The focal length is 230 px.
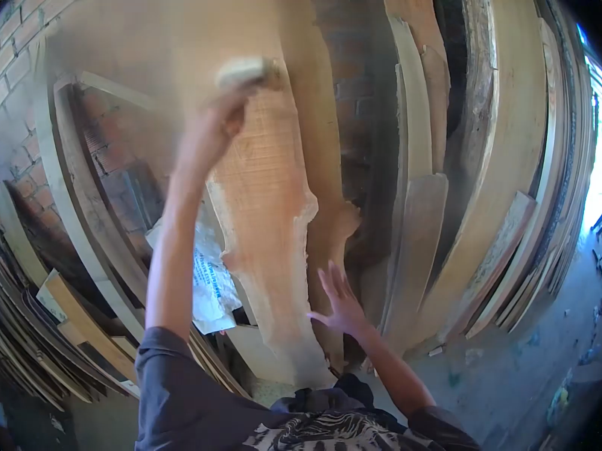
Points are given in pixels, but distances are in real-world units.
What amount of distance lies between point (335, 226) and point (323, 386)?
111.9cm

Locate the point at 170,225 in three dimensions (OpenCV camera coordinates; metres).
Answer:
(-0.170, -0.001, 0.269)

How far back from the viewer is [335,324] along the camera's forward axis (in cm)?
50.4

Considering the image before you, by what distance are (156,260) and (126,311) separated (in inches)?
26.92

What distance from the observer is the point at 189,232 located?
0.953 ft

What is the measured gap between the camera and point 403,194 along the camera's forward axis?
57.2 centimetres

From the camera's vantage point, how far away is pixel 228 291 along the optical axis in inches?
34.01

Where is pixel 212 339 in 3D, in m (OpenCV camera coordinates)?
(-0.524, 0.690, 1.203)

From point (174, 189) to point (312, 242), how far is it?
0.37m

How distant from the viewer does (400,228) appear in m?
0.62

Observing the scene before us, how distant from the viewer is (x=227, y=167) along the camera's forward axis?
17.11 inches

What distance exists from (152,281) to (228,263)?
0.983ft

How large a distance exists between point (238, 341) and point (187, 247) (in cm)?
93.4

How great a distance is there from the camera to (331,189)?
55.0 centimetres

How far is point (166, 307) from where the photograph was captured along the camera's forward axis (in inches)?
10.00

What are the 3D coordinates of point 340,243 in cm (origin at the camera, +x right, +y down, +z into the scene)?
(10.8, 5.1, 63.8)

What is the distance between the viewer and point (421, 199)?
1.842ft

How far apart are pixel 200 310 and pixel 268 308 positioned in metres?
0.41
